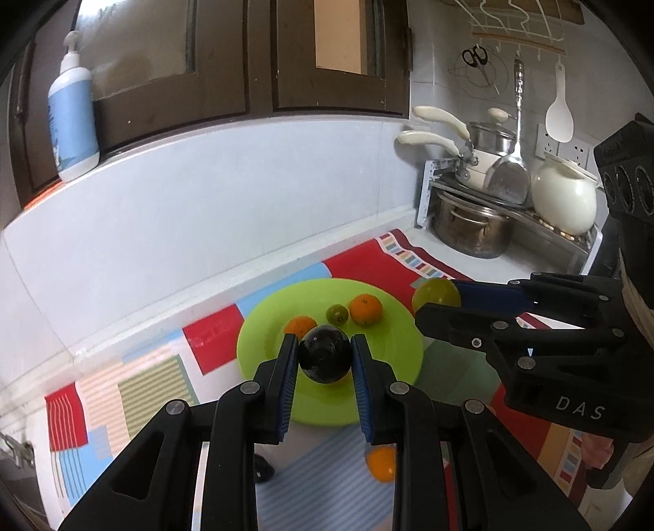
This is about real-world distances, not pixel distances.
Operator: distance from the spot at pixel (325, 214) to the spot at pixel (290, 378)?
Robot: Approx. 33.5 centimeters
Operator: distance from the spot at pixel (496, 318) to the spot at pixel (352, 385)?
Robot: Approx. 18.8 centimeters
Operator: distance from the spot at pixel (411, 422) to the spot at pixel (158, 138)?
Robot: Approx. 35.8 centimeters
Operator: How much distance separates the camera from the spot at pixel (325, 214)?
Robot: Approx. 39.7 centimeters
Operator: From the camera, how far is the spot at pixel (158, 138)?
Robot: Approx. 22.8 centimeters
